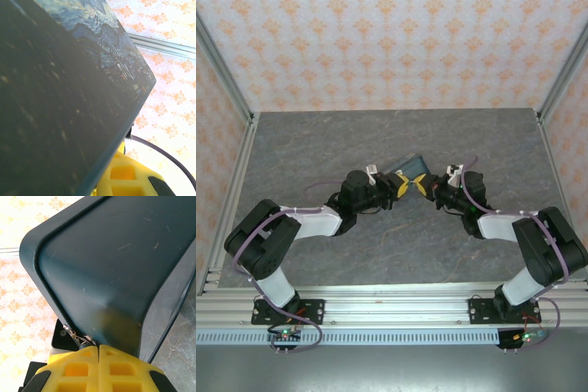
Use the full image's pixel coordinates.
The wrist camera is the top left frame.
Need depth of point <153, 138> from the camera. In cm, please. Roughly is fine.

66

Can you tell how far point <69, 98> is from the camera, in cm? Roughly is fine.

6

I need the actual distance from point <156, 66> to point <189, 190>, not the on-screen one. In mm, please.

497

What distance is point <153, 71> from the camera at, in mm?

710

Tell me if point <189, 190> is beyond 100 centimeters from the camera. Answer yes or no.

no

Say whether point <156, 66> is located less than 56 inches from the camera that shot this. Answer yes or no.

yes

